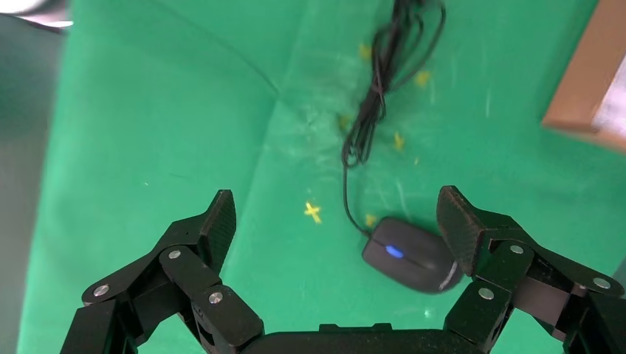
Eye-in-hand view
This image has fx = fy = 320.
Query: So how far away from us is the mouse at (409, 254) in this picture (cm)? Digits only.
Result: 28.7
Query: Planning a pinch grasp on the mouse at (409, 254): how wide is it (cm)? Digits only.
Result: 5.5
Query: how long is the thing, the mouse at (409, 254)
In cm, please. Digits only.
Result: 9.1
